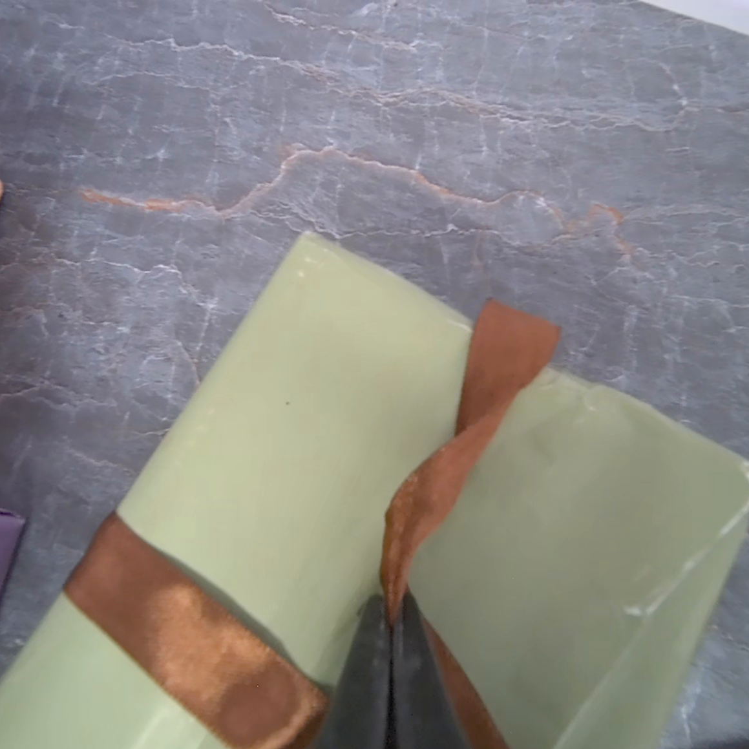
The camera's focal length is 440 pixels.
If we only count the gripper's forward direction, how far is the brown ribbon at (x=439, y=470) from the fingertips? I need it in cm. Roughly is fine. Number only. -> 2
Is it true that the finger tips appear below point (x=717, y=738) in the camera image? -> no
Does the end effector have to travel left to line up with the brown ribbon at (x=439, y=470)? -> no
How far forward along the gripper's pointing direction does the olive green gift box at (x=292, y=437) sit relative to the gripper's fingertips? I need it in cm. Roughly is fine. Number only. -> 3
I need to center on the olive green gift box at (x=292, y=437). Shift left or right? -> left
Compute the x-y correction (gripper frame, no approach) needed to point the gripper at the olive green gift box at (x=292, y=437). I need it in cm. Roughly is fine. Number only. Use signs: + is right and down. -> (-2, -3)
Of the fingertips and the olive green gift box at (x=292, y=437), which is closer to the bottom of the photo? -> the fingertips
